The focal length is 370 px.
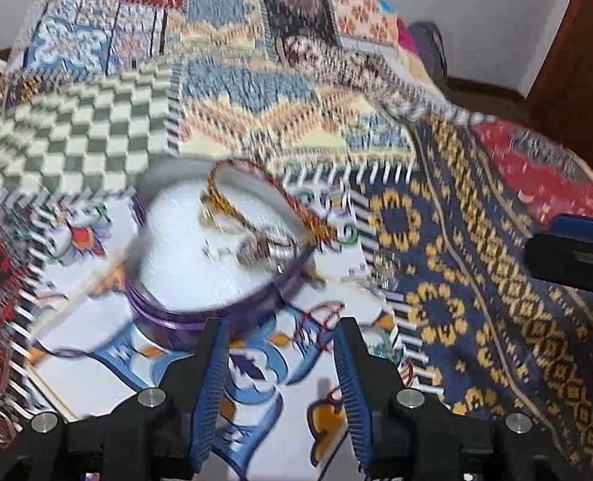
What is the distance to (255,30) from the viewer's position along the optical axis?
53.5 centimetres

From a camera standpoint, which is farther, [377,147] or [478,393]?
[377,147]

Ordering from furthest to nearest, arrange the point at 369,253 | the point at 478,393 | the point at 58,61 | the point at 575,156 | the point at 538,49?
the point at 538,49
the point at 58,61
the point at 575,156
the point at 369,253
the point at 478,393

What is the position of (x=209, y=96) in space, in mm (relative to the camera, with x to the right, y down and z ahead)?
(-64, -106, 250)

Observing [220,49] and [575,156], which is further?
[220,49]

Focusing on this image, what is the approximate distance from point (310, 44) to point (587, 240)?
0.57 metres

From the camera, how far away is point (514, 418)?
65 mm

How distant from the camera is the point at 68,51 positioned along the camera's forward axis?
0.39m

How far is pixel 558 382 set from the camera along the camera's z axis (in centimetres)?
17.5

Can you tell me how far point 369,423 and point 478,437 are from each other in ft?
0.08

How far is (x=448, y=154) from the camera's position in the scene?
0.903ft

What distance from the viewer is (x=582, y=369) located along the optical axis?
0.567 ft

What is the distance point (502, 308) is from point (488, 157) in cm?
14.6

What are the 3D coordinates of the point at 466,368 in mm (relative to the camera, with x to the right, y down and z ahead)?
(96, 71, 181)

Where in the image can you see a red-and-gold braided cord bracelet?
(276,199)

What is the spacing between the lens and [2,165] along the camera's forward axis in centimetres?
19.0

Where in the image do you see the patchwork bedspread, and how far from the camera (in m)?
[491,270], 0.237 m

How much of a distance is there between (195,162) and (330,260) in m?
0.10

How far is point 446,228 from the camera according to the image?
251 mm
